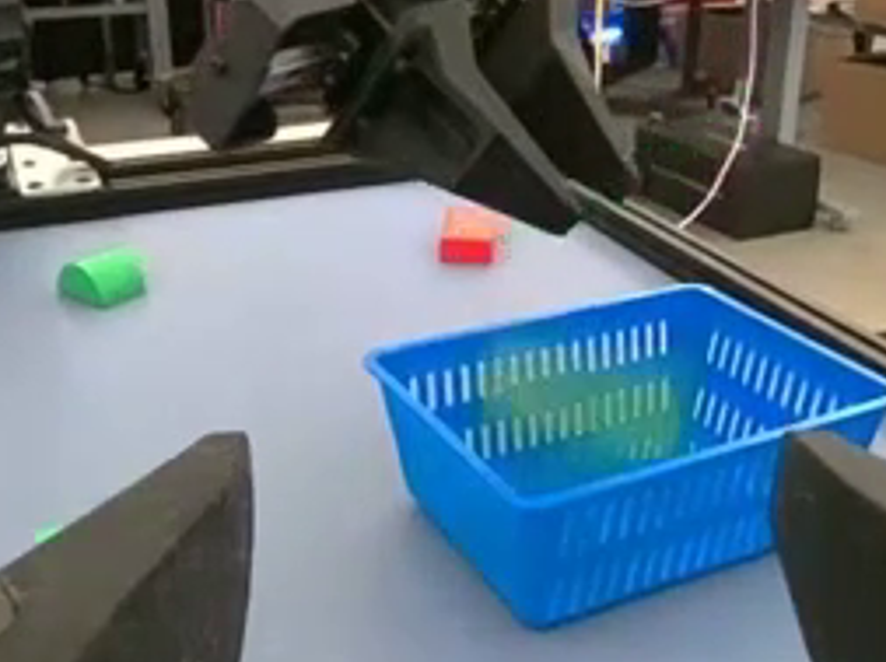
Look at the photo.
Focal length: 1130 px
Suppose two copies of the blue tray @ column 597, row 422 slid sideways at the same speed in opposite directions. Which way, left or right, is the one that exits the photo first going?

Right.

If a marble started at the blue tray @ column 597, row 422 and rolled straight toward the left edge of the photo, would it cross the photo's centre line?

Yes.

